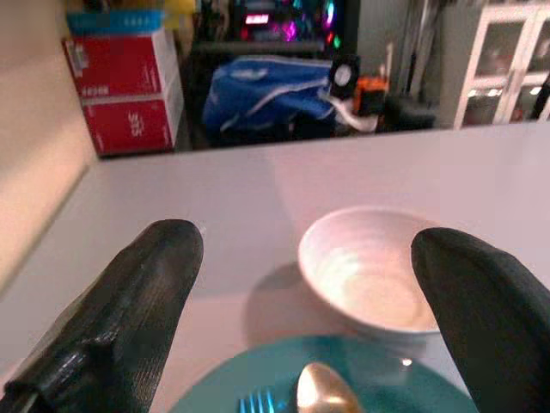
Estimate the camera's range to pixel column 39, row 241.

44.6cm

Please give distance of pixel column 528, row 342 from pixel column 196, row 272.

7.8cm

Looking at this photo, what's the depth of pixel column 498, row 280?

7.0cm

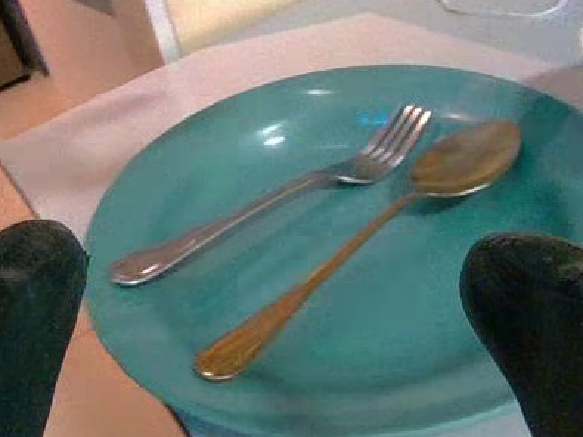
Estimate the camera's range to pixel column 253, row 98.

32.3cm

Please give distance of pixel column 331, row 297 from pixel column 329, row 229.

4.1cm

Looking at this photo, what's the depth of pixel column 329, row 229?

26.6cm

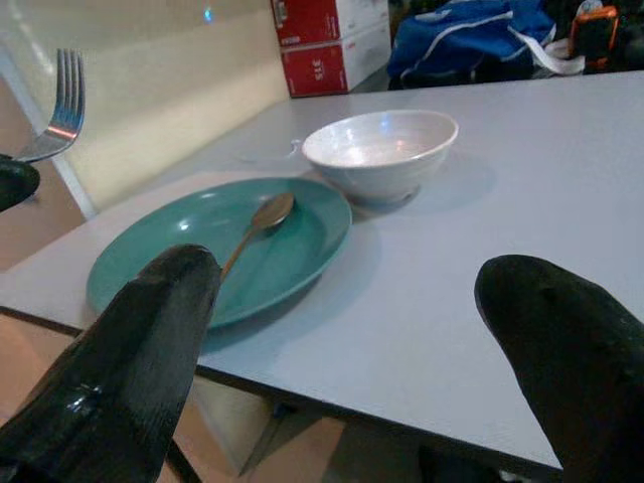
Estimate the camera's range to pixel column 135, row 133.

62.2cm

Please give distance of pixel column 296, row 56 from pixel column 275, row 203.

62.7cm

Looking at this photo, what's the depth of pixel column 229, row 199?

42.7cm

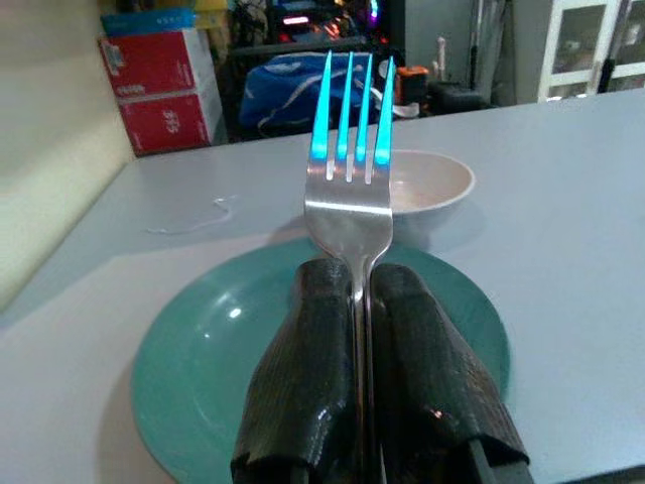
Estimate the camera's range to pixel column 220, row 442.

20.9cm

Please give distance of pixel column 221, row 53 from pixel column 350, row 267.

112.9cm

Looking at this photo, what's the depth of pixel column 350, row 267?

10.8cm

